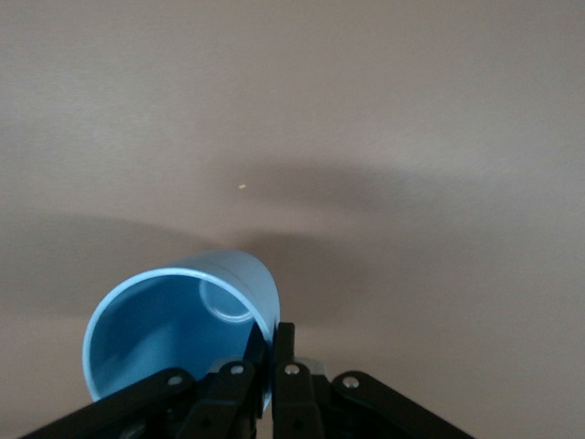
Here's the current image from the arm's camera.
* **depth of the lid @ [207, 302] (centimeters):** Not visible
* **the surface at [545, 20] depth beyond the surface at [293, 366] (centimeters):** 16.6
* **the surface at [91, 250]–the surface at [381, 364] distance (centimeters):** 26.2
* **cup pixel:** [183, 320]
